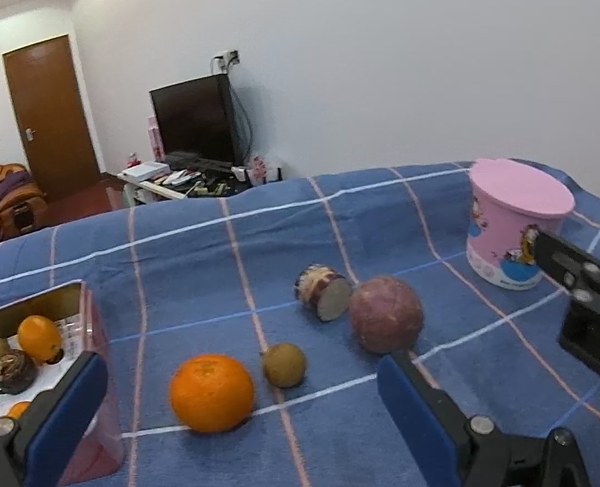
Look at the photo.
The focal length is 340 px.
Give the 3D distance separating the round purple fruit at (386, 322) and the small brown-green fruit at (284, 365). Measure in inches. Tell me briefly.
=> Best guess: 2.5 inches.
Give the 3D distance separating point (94, 11) and point (425, 147). Measure in inches. Tell me briefly.
=> Best guess: 132.6 inches.
Give the 3D distance separating point (36, 34) and point (232, 125). Measure in inches. Tell me briefly.
=> Best guess: 141.2 inches.
Give the 3D distance separating point (283, 245) and point (165, 414). Measure in inches. Tell me briefly.
=> Best guess: 6.6 inches.
From where this photo was taken, how far away is point (283, 245) in inches? Answer in a sentence.
=> It's about 11.5 inches away.
What is the distance between the camera and the small brown-green fruit at (284, 365) in inches? Tell me briefly.
=> Roughly 7.1 inches.
What's the camera's distance to the round purple fruit at (386, 322) in inches? Answer in a sentence.
=> I'd estimate 7.4 inches.
